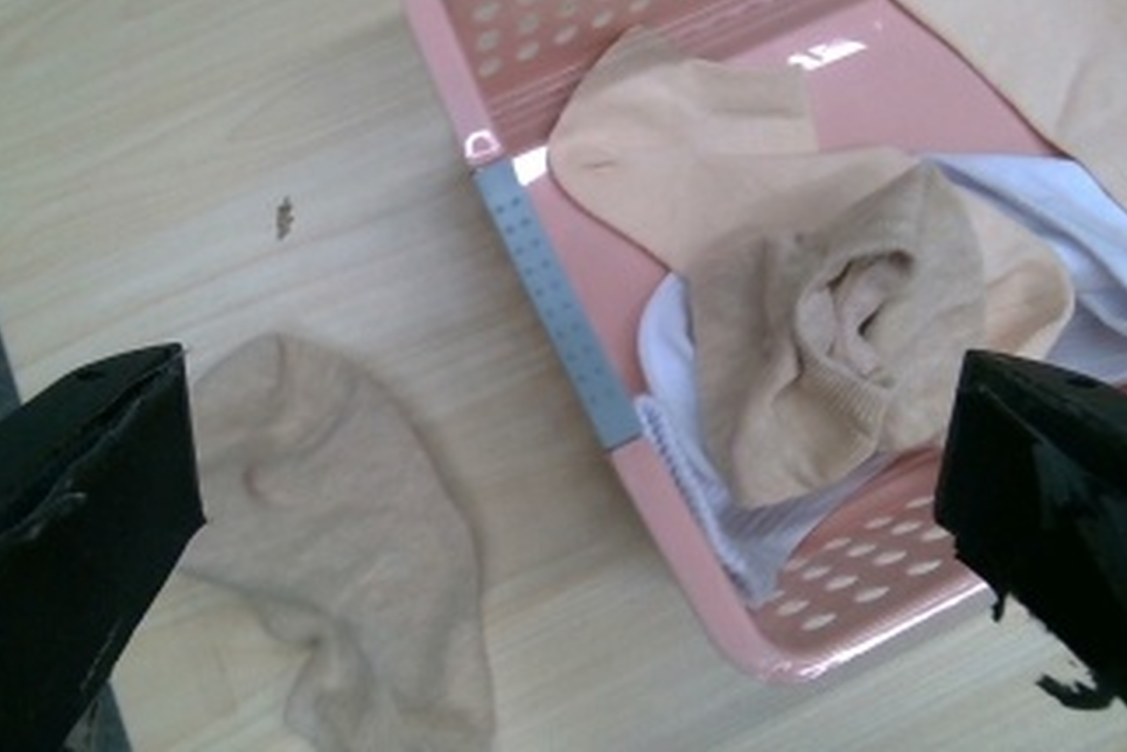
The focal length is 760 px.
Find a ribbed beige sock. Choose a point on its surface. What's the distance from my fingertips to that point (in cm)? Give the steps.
Where the fingertips would meet: at (561, 383), depth ≈ 11.4 cm
Ribbed beige sock: at (838, 313), depth ≈ 22.1 cm
Ahead = object depth - fingertip depth = 22.1 - 11.4 = 10.7 cm
Right of the fingertips ≈ 9.0 cm
Down from the fingertips ≈ -1.3 cm
Distance = √(ahead² + right² + down²) = √(10.7² + 9.0² + (-1.3)²) = 14.0 cm
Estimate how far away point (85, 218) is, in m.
0.285
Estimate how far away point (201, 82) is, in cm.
29.5
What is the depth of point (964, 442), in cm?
8.6
